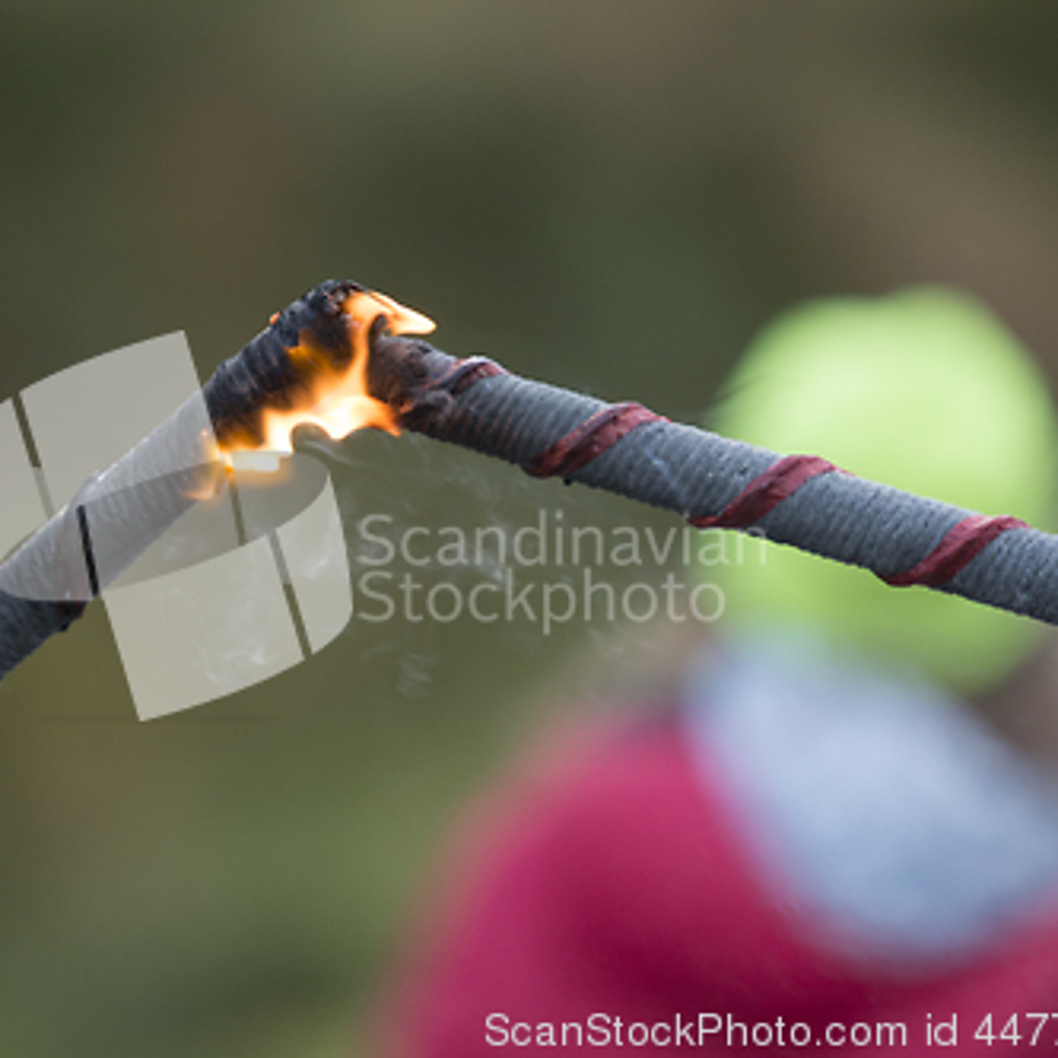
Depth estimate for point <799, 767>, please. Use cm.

106.1 centimeters

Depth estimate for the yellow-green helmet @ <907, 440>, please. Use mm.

1189 millimeters

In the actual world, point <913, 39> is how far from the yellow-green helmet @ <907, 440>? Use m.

0.543 meters

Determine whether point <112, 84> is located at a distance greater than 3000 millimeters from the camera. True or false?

False

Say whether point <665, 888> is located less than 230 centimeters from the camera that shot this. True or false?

True

